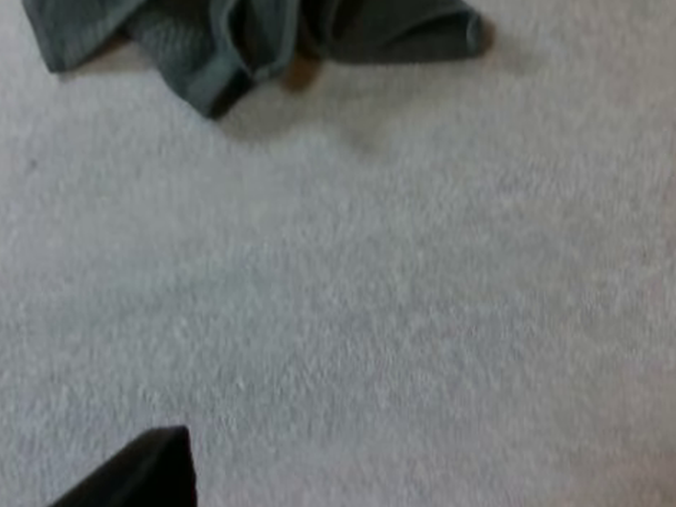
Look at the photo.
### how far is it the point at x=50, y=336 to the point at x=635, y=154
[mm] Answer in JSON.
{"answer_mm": 326}

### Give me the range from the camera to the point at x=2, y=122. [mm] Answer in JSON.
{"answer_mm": 566}

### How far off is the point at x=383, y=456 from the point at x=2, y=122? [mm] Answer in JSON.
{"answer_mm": 328}

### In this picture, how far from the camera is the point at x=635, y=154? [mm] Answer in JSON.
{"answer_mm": 444}

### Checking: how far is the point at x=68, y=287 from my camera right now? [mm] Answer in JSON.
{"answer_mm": 499}

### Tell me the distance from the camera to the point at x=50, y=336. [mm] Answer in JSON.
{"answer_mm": 488}

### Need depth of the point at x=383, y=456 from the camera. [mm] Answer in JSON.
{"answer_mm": 410}

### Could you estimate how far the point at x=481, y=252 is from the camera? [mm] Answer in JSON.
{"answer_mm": 442}

